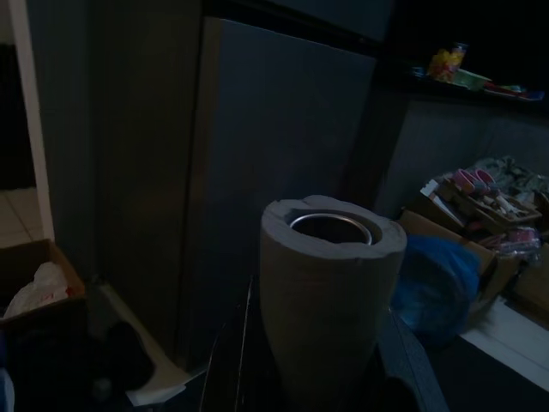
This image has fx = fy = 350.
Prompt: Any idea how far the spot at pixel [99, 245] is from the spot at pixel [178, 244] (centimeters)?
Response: 49

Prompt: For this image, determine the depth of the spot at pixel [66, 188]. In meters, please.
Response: 0.96

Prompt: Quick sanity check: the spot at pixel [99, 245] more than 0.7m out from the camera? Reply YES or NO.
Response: YES

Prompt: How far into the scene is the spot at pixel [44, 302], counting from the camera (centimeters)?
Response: 89

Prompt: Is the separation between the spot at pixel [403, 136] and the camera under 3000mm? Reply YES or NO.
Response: YES

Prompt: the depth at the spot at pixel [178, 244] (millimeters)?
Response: 727

